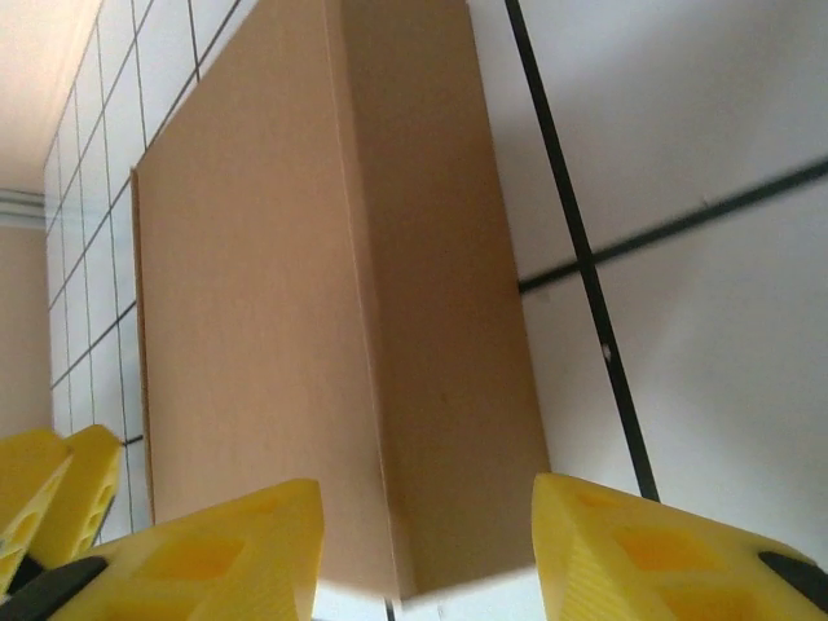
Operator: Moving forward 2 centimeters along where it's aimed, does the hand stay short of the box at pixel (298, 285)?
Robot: Yes
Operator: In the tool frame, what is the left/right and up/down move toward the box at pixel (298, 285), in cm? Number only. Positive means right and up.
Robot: (-3.0, 2.4)
